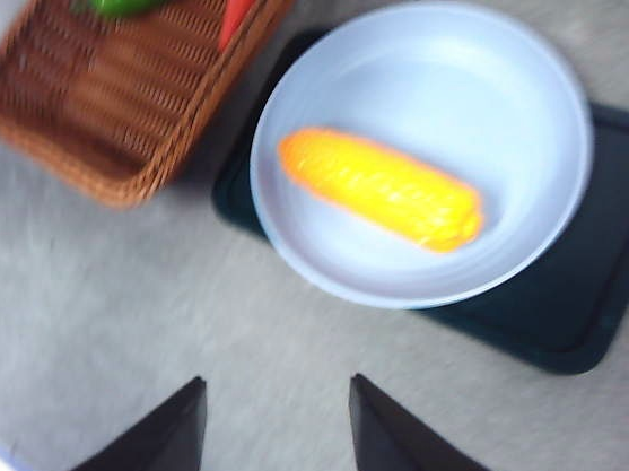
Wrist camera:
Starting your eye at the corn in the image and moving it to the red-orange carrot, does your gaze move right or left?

left

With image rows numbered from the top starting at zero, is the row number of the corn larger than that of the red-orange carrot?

yes

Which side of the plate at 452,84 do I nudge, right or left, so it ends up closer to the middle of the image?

right

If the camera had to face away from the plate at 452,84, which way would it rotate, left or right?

left

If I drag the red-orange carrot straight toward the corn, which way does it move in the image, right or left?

right

